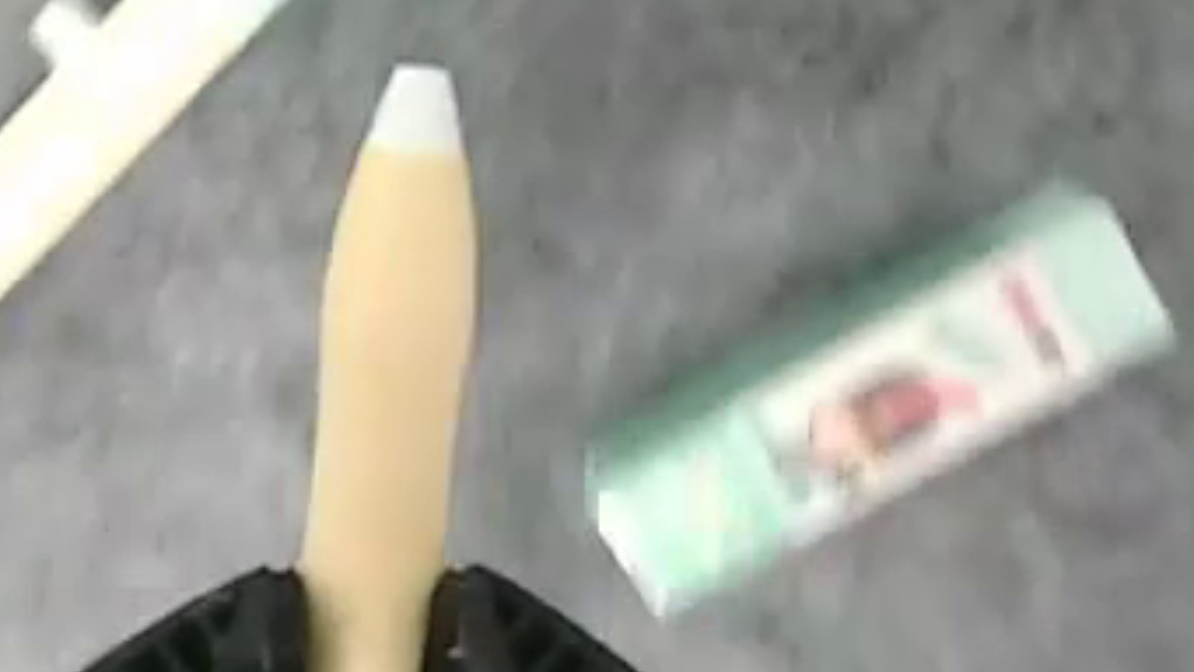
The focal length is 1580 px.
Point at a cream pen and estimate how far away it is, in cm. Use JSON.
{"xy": [390, 344], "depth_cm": 12.1}
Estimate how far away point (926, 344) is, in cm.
16.5
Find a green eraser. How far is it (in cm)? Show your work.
Location: (887, 404)
Opposite edges: (604, 538), (1134, 253)
Span in the image = √((1134 - 604)² + (538 - 253)²) = 602 px
True span ≈ 6.3 cm
Distance from the camera = focal length × true span / span in the image = 1580 × 6.3 / 602 = 16.5 cm
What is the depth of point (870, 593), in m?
0.185
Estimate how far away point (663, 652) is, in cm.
18.8
